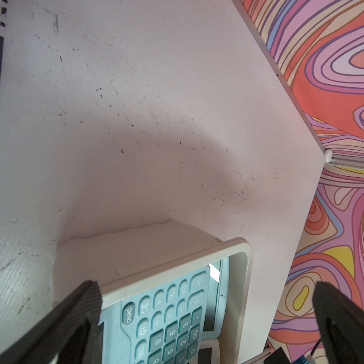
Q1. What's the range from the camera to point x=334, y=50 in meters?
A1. Estimated at 0.352 m.

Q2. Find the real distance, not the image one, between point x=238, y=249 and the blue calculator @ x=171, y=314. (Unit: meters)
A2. Straight line: 0.095 m.

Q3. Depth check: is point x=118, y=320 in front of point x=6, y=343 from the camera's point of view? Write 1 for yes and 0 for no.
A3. 1

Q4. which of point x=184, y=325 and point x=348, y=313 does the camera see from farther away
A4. Point x=184, y=325, it's more distant.

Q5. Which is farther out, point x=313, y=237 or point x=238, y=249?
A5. Point x=313, y=237 is further away.

